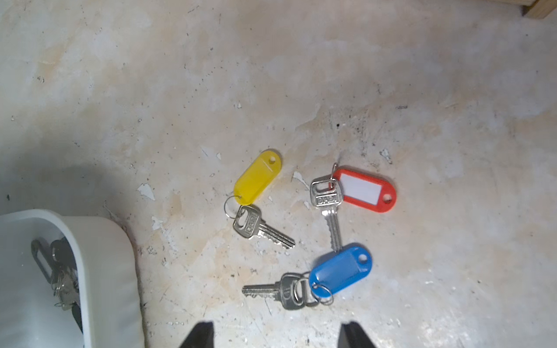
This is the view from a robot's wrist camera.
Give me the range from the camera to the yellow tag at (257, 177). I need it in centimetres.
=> 23.6
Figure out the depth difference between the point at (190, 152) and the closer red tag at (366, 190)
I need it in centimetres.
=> 3.8
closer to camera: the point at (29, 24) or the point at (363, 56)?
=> point at (363, 56)
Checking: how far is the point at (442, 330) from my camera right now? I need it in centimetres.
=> 20.4
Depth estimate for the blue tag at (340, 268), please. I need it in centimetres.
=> 21.7
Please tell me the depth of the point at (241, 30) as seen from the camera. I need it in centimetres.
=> 24.9
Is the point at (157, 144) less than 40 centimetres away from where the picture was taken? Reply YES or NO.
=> YES.
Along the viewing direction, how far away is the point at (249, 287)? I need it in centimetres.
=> 23.6
